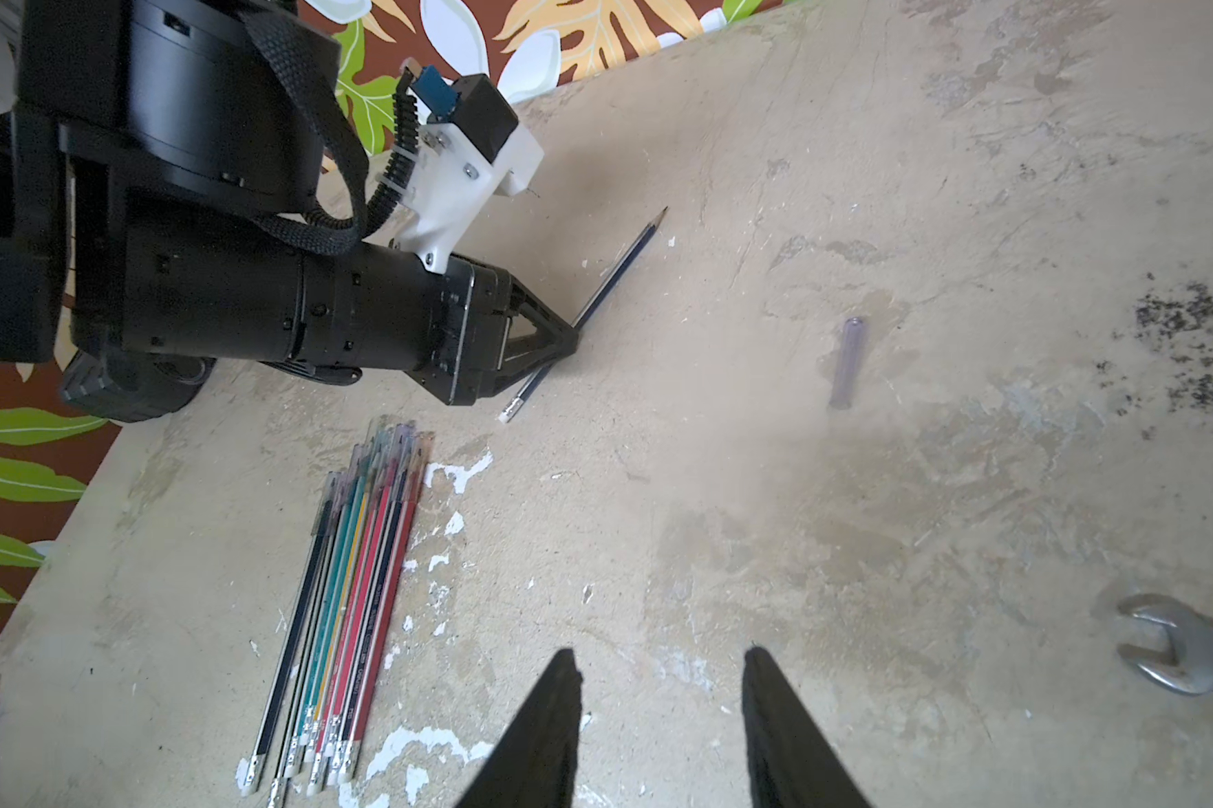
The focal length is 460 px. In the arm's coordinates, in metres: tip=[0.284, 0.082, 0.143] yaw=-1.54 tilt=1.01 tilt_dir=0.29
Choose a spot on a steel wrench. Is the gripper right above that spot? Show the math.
Steel wrench: at (1207, 657)
Going straight down, the gripper lands at: (772, 681)
Gap right in the image ~ 0.146 m
Gap up in the image ~ 0.007 m
Image right, in the arm's axes = (cos(yaw), sin(yaw)) = (cos(-1.54), sin(-1.54)) = (0.031, -1.000)
Image up, in the arm's axes = (-sin(yaw), cos(yaw)) = (1.000, 0.031)
Move = gap right * image right + gap up * image up = 0.146 * (0.031, -1.000) + 0.007 * (1.000, 0.031) = (0.012, -0.146) m
Goal = tip + move = (0.284, 0.082) + (0.012, -0.146) = (0.296, -0.064) m
Length of the move = sqrt(0.012**2 + (-0.146)**2) = 0.146 m
Lined up (within 0.02 m)? 0.146 >= 0.02, so no
